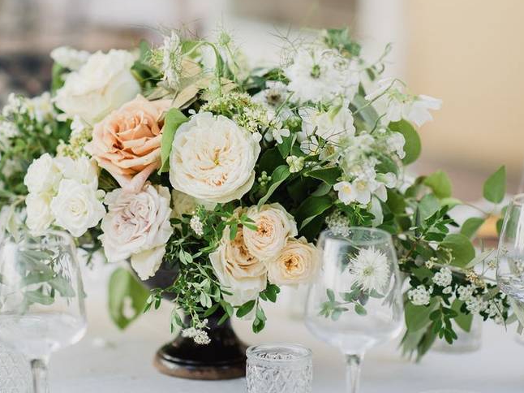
The peach garden rose at (130, 141) lies at roughly 5 feet from the camera.
The z-distance from the camera to pixel (239, 215) is 5 feet.
The z-distance from the camera to the black footed vase is 5 feet.
The camera is separated from the white garden rose at (213, 158) by 5 feet.
Pixel (129, 160) appears at a camera distance of 5 feet.
Pixel (224, 172) appears at a camera distance of 5 feet.
